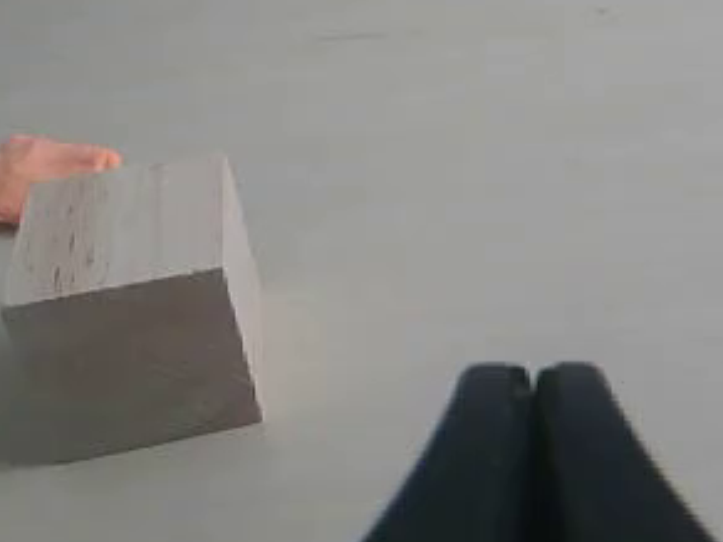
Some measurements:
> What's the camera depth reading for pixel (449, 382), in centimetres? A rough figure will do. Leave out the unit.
38
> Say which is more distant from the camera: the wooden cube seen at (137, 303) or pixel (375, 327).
pixel (375, 327)
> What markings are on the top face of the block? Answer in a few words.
Short dark streaks
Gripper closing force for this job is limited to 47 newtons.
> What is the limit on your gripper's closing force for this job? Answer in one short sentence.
The closing force is limited to 47 newtons.
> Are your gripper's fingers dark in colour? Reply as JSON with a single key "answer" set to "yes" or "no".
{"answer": "yes"}
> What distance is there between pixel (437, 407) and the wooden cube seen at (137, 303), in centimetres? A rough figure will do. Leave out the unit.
9
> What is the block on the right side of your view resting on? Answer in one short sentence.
The block is on the left side of the view, not the right, and it rests on a pale grey surface.
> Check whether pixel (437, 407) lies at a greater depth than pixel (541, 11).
no
